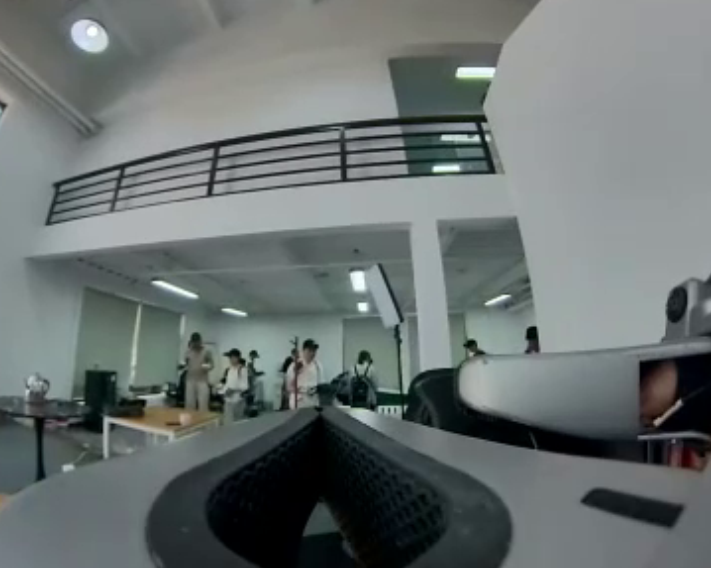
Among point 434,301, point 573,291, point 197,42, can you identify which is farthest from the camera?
point 197,42

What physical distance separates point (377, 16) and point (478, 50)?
1254 millimetres

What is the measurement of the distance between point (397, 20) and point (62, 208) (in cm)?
483.9

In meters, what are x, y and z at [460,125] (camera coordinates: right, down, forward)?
(1.056, -1.522, 2.661)

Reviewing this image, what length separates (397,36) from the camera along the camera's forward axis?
275.7cm

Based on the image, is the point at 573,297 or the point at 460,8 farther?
the point at 460,8

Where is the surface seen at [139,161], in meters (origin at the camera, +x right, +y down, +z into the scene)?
(-2.399, -1.381, 2.671)

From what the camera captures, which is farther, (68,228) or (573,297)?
(68,228)

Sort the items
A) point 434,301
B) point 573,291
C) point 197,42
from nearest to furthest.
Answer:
point 573,291
point 434,301
point 197,42

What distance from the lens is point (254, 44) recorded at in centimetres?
285.7

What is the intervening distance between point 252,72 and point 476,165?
8.776 feet

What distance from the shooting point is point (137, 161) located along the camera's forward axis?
105.18 inches

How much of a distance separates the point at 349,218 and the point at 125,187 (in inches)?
104.01

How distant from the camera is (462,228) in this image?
2.423 metres

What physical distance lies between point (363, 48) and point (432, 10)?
1.145 m

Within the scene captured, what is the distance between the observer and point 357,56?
2829 mm

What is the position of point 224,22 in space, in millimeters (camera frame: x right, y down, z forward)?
(-1641, -3503, 2913)

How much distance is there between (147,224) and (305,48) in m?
2.612

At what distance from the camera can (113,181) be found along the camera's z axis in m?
2.730

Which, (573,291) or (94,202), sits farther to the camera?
(94,202)

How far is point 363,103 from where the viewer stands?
272.6 cm

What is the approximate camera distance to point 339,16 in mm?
2867

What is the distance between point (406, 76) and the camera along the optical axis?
3.568m
